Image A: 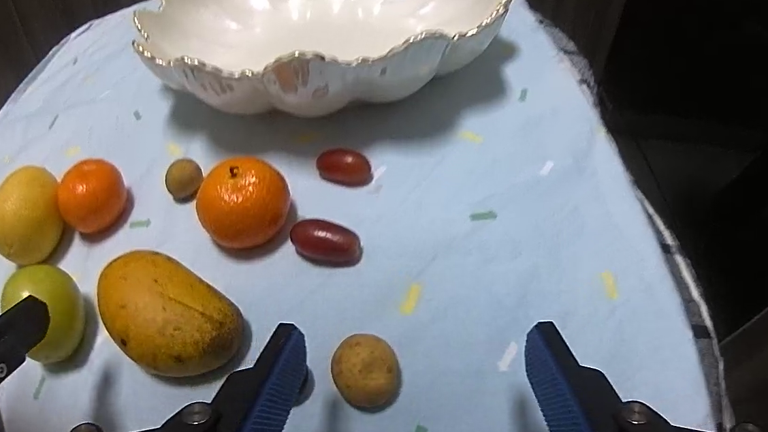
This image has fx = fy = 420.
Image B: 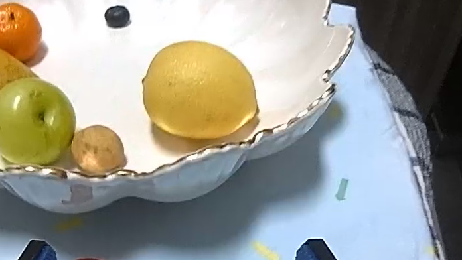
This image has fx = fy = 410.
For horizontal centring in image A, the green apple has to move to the right.
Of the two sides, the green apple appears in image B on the left.
